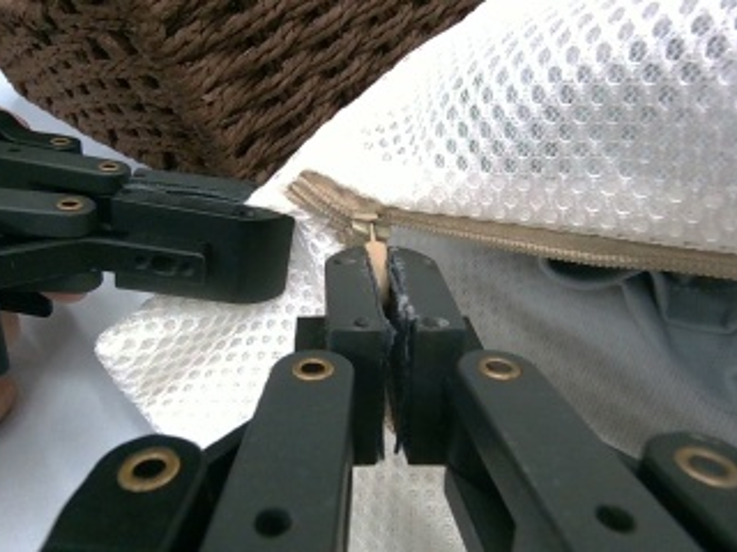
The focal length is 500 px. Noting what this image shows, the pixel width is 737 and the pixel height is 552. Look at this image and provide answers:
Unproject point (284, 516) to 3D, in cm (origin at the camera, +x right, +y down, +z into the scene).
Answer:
(-0.8, 2.3, 4.7)

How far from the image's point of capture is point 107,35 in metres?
0.158

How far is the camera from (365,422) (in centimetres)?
7.6

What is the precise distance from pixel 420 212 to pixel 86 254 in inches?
2.83

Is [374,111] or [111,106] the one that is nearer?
[374,111]

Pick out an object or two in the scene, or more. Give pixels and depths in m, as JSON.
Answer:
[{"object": "beige zipper", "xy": [572, 242], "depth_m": 0.085}]

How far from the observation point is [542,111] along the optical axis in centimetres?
8.2

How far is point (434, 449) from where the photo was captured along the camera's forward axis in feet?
0.252

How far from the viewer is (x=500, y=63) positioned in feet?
0.285

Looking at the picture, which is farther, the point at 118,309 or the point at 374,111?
the point at 118,309

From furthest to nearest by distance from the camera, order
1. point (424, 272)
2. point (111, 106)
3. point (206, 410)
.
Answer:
1. point (111, 106)
2. point (206, 410)
3. point (424, 272)

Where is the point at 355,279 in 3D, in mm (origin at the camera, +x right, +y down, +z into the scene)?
(-2, 1, 88)

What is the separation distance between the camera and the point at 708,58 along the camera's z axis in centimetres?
6.9

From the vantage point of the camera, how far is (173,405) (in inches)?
4.74

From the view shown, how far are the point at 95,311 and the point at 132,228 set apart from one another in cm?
9.3

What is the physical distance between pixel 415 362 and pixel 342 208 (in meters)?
0.040

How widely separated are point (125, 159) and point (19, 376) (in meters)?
0.119

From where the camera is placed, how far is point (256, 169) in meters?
0.183
